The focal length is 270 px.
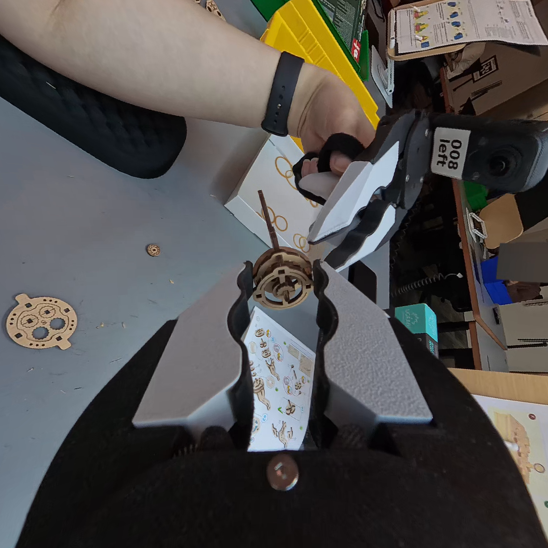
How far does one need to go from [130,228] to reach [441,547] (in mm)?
312

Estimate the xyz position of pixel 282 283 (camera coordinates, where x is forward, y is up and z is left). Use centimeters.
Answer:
(13.5, -0.5, -0.5)

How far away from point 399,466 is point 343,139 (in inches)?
8.29

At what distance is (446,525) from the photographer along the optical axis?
0.040 m

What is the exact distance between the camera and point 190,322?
0.306 feet

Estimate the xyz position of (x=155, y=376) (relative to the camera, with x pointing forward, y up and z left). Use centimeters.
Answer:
(7.4, -2.8, 3.2)

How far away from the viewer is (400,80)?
3.419 m

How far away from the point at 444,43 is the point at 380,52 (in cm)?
38.1

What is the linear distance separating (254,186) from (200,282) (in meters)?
0.185

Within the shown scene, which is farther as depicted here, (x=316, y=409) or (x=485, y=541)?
(x=316, y=409)

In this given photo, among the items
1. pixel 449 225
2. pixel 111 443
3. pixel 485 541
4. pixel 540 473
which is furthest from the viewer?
pixel 449 225

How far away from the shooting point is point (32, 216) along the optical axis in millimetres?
234

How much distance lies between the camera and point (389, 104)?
104.9cm

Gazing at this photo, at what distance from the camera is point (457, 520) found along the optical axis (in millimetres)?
40

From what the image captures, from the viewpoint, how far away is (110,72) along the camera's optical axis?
23.9 centimetres

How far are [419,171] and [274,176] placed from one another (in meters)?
0.266

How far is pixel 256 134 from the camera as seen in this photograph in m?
0.454

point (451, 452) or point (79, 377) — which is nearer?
point (451, 452)

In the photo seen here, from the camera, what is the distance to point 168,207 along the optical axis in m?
0.316

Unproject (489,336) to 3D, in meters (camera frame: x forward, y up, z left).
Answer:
(1.535, -0.383, -1.315)

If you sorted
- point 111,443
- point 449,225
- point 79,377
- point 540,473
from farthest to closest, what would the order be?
point 449,225
point 540,473
point 79,377
point 111,443

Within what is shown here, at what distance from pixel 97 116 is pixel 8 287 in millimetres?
173

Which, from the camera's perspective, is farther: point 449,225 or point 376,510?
point 449,225
